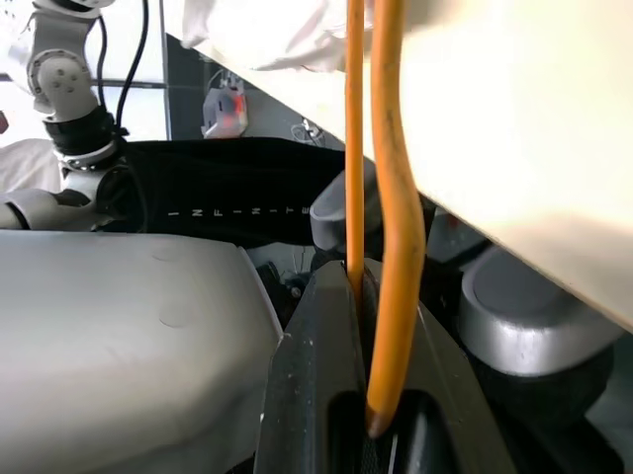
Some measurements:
how far away is the spot at pixel column 252, row 317 from the camera in this shot It's about 25cm away.
The spot at pixel column 327, row 40 — depth? Maybe 19cm.
What is the direct line distance between the spot at pixel column 50, row 24 and the spot at pixel column 211, row 433? About 35cm apart.
So how far away from us is the spot at pixel column 211, row 433 in this picture? Roughly 21cm.
How much more depth does the spot at pixel column 50, row 24 have than the spot at pixel column 208, row 290? Around 6cm deeper.
